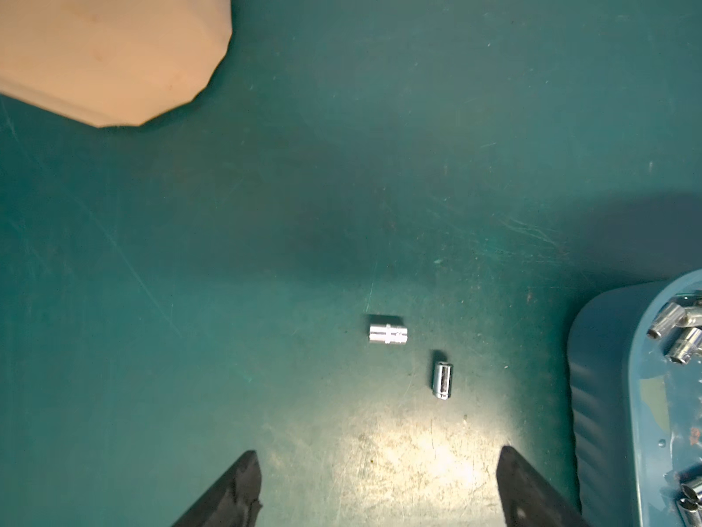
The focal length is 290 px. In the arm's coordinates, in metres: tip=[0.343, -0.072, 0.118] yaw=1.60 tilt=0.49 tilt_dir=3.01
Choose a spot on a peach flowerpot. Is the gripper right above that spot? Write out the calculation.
Peach flowerpot: at (94, 58)
Spot straight below the gripper: (366, 354)
Error right in the picture ≈ -0.129 m
Error up in the picture ≈ 0.145 m
Picture right, in the arm's axes = (cos(yaw), sin(yaw)) = (cos(1.60), sin(1.60)) = (-0.029, 1.000)
Picture up, in the arm's axes = (-sin(yaw), cos(yaw)) = (-1.000, -0.029)
Move = error right · picture right + error up · picture up = -0.129 · (-0.029, 1.000) + 0.145 · (-1.000, -0.029) = (-0.141, -0.133) m
Goal = tip + move = (0.343, -0.072) + (-0.141, -0.133) = (0.202, -0.205) m
Length of the move = √((-0.141)² + (-0.133)²) = 0.194 m
Lined up (within 0.02 m)? 0.194 ≥ 0.02, so no
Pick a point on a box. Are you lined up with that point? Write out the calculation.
Box: at (636, 388)
Spot straight below the gripper: (366, 354)
Error right in the picture ≈ 0.133 m
Error up in the picture ≈ -0.002 m
Picture right, in the arm's axes = (cos(yaw), sin(yaw)) = (cos(1.60), sin(1.60)) = (-0.029, 1.000)
Picture up, in the arm's axes = (-sin(yaw), cos(yaw)) = (-1.000, -0.029)
Move = error right · picture right + error up · picture up = 0.133 · (-0.029, 1.000) + (-0.002) · (-1.000, -0.029) = (-0.002, 0.133) m
Goal = tip + move = (0.343, -0.072) + (-0.002, 0.133) = (0.341, 0.061) m
Length of the move = √((-0.002)² + 0.133²) = 0.133 m
Lined up (within 0.02 m)? 0.133 ≥ 0.02, so no
